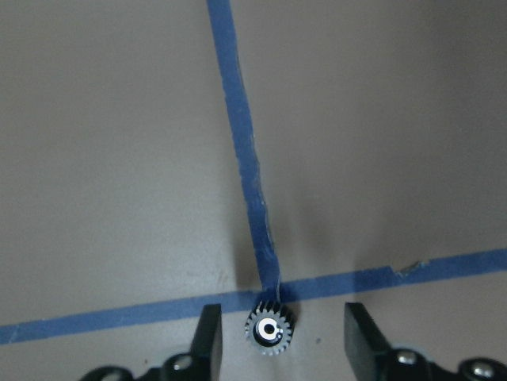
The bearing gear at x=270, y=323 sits 168 mm from the camera.
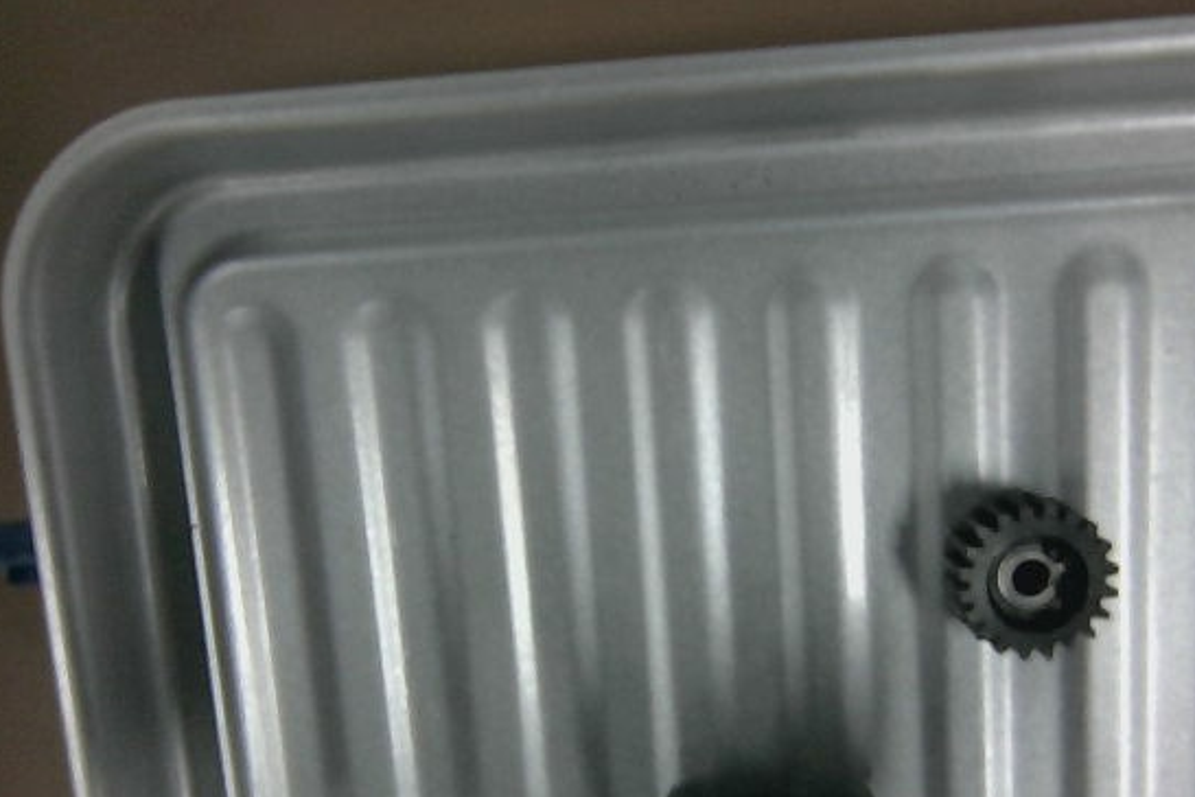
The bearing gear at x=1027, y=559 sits 137 mm from the camera.
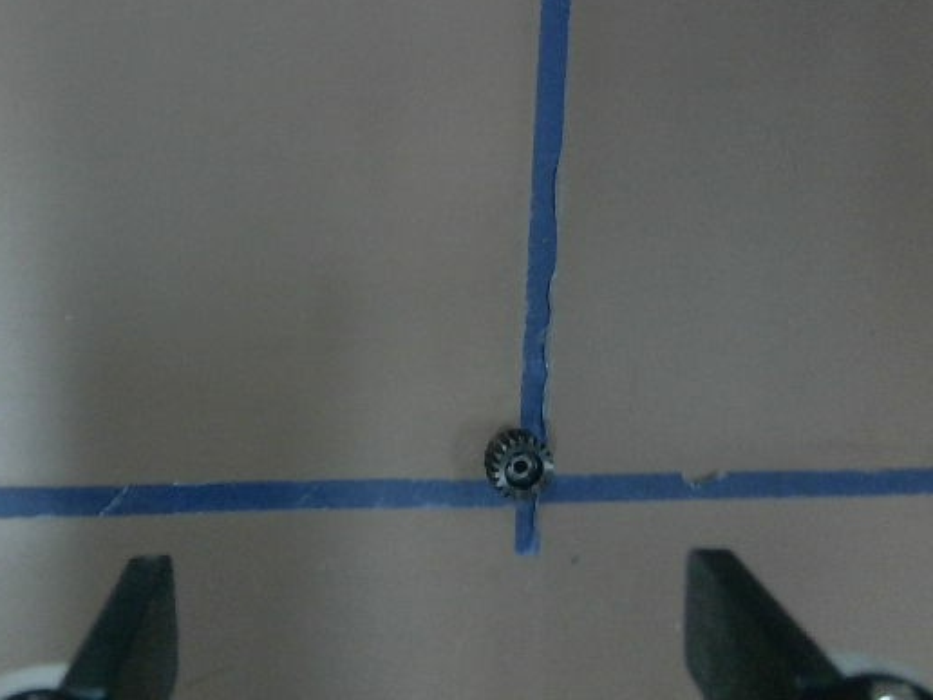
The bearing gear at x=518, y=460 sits 284 mm from the camera.
